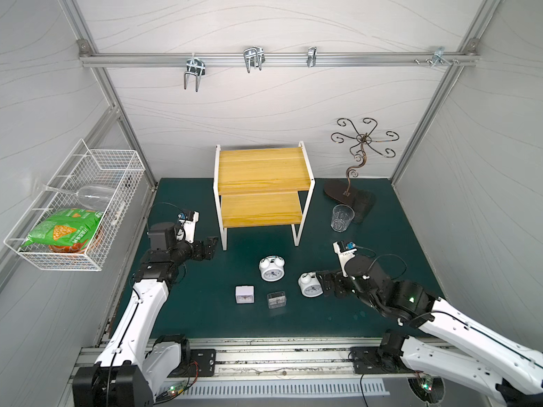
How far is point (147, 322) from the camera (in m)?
0.48
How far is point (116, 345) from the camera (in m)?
0.43
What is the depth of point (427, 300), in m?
0.50
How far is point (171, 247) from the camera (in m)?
0.64
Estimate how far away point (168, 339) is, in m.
0.66
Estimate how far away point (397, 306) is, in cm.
50.2
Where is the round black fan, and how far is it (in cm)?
(430, 389), 72.6 cm
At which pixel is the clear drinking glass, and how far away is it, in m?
(342, 214), 1.066 m
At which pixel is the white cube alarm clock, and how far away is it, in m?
(244, 294), 0.837 m
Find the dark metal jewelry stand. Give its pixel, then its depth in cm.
(361, 203), 100.1 cm
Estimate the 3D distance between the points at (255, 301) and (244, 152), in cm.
50.7
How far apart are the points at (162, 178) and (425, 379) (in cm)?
126.6
